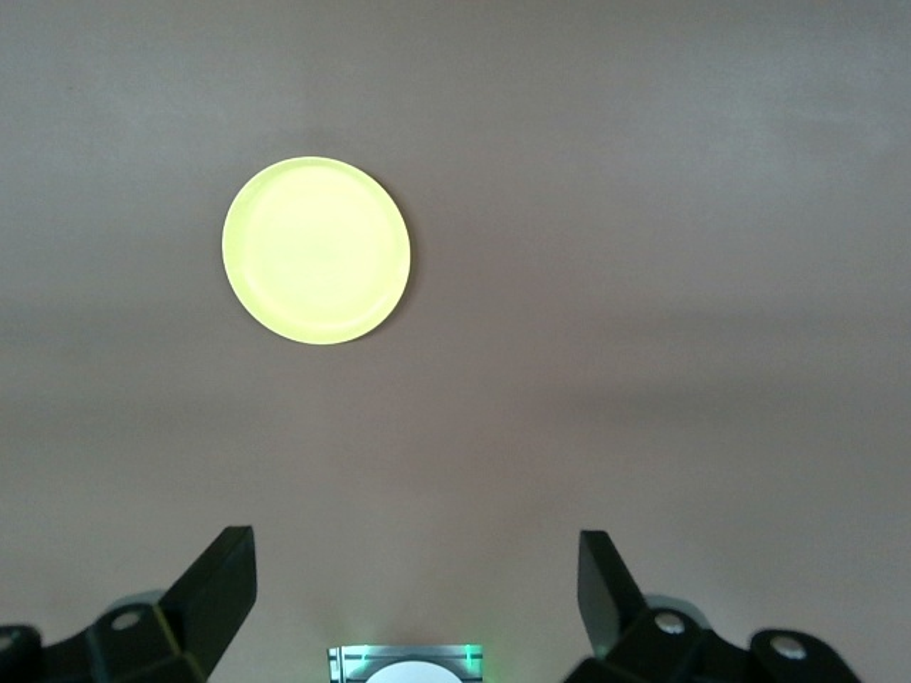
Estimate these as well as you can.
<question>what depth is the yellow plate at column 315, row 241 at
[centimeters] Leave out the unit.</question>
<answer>55.5</answer>
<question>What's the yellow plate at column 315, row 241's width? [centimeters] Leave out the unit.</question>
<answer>18.4</answer>
